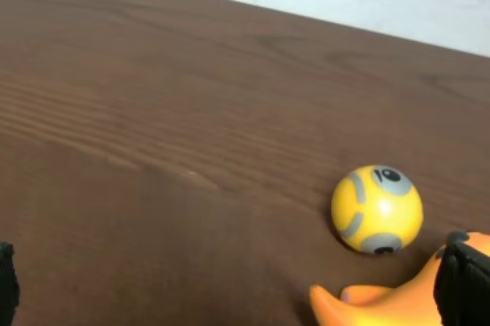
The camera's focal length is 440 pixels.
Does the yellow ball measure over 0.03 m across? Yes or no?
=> yes
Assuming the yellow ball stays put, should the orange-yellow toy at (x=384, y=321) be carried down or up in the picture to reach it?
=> up
